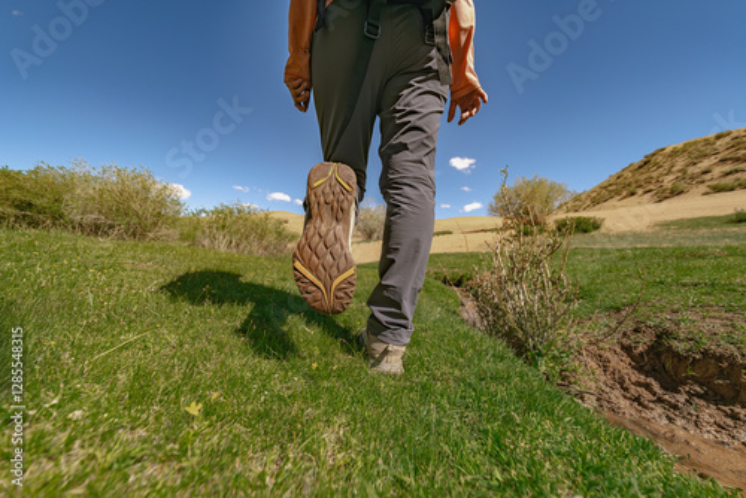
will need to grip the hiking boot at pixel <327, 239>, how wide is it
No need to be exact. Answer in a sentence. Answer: I'd put it at 4 inches.
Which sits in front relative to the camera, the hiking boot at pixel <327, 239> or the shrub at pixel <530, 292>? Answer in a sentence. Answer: The nearer one is the hiking boot.
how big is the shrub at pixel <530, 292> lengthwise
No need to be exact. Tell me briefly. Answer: Roughly 27 inches.
